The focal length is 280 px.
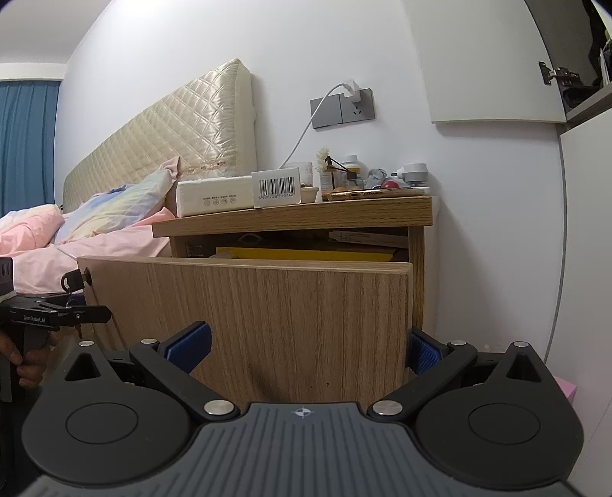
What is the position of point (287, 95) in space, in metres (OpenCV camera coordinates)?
(-0.050, -0.460, 0.724)

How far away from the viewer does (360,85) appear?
0.624 metres

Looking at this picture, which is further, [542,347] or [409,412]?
[542,347]

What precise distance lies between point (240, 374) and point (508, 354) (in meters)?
0.147

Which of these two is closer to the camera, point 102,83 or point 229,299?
point 229,299

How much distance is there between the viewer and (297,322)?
0.449ft

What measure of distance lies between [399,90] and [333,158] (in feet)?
0.814

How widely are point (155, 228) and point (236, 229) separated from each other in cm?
17.2

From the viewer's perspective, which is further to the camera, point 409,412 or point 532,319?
point 532,319

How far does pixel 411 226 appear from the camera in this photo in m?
0.232

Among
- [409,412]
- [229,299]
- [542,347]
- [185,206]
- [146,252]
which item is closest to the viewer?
[409,412]

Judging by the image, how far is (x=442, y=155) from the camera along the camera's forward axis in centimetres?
57.7

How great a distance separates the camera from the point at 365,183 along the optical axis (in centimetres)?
67.0

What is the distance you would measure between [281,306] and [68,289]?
13.25 inches

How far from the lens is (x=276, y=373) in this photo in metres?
0.150

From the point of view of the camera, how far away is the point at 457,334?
2.116 feet

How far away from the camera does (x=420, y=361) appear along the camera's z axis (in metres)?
0.104

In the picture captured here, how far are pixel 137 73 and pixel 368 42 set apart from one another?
112.4cm

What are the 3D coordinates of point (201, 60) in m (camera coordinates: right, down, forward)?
(-0.382, -0.731, 0.829)

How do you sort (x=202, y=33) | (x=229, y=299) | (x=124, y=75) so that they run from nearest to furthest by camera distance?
(x=229, y=299) → (x=202, y=33) → (x=124, y=75)

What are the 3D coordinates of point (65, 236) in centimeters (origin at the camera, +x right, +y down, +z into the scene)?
(-82.5, -7.1, 72.8)

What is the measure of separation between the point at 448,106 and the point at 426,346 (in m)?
0.632

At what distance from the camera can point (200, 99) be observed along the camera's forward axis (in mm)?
727
